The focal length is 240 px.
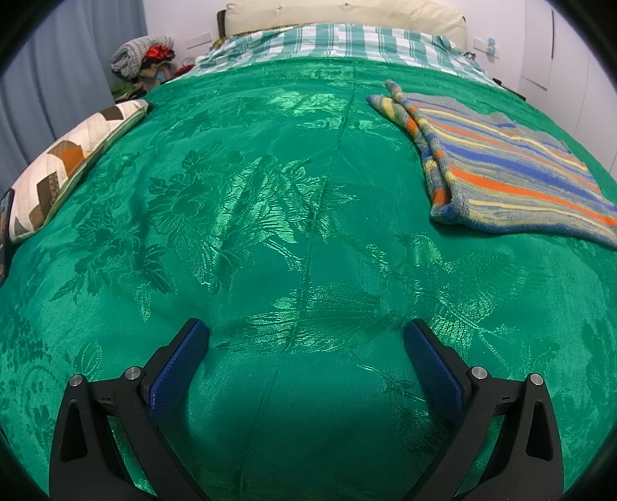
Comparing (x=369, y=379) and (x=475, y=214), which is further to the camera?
(x=475, y=214)

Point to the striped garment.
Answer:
[513, 170]

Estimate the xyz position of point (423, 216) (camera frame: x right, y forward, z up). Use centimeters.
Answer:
(6.6, 11.9, 2.0)

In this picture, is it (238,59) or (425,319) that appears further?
(238,59)

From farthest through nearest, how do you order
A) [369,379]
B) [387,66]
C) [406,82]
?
1. [387,66]
2. [406,82]
3. [369,379]

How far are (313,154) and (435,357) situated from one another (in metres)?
0.145

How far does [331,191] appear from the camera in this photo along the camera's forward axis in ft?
0.434

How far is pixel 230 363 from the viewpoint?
0.084 metres

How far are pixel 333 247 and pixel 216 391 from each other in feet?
0.266

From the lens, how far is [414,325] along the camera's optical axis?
0.082 metres

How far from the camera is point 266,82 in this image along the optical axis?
33.2 cm

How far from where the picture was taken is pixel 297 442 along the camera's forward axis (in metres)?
0.063

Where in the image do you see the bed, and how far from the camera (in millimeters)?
(270,216), 125 millimeters

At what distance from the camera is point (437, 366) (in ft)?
0.214

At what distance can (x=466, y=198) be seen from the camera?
0.120 metres

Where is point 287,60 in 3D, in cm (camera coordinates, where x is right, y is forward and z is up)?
(-5.9, 58.2, 62.7)

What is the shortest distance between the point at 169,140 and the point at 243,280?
22.1 centimetres

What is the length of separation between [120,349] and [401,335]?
0.418 ft

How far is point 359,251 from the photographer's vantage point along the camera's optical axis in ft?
0.350
